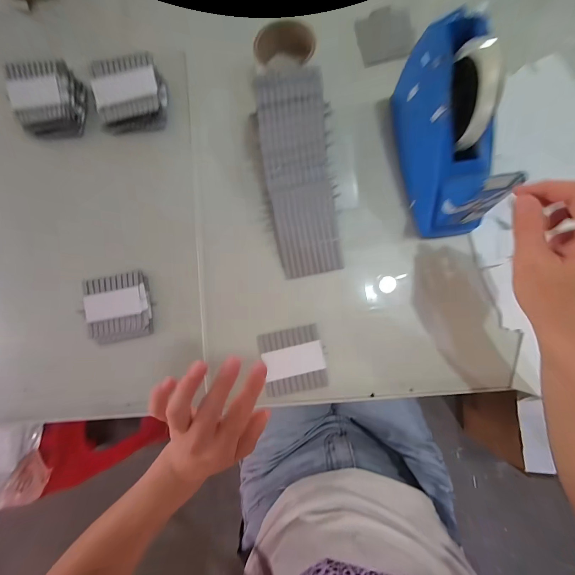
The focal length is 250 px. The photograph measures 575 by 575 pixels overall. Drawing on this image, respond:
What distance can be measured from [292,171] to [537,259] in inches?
10.23

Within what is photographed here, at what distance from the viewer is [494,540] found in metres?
0.90

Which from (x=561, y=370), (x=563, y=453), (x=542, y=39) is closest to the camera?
(x=561, y=370)

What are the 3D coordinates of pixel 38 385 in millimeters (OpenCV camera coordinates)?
(-446, 176, 452)

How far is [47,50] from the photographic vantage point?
0.48 m

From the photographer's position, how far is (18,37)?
45.9cm

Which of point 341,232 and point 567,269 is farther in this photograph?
point 341,232

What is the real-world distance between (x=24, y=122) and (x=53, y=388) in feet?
1.48

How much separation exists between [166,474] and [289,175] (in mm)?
357

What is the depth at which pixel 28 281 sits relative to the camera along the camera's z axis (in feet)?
1.39

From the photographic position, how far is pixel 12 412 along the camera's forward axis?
0.42 metres

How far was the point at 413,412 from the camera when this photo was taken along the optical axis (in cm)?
44.5

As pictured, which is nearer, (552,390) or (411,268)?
(552,390)

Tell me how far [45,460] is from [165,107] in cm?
85.7

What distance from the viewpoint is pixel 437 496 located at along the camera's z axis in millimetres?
368

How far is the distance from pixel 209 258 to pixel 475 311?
355 mm

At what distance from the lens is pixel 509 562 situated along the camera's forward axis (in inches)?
34.04

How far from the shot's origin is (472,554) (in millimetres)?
929

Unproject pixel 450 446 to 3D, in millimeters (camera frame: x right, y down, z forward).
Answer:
(660, 643, 1020)

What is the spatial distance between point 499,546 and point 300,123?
1450 mm

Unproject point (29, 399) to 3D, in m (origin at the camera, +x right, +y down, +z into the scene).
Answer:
(-0.450, 0.197, 0.441)

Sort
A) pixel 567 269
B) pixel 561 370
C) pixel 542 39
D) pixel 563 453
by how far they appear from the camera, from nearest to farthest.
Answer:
pixel 567 269 < pixel 561 370 < pixel 563 453 < pixel 542 39

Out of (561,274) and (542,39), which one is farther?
(542,39)
